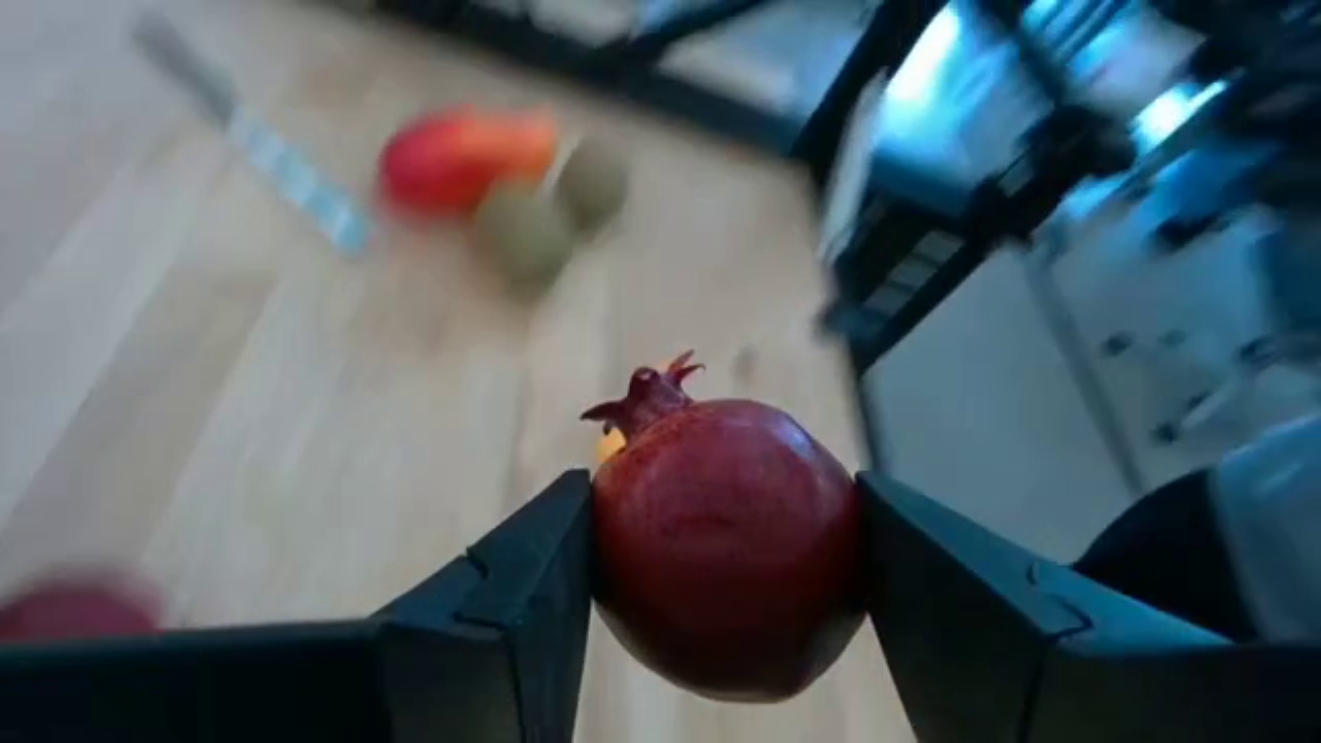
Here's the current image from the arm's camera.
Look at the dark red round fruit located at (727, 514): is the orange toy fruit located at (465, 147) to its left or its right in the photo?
left
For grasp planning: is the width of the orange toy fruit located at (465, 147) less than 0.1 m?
yes
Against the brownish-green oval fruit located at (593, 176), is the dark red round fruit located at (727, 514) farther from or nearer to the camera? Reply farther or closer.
closer
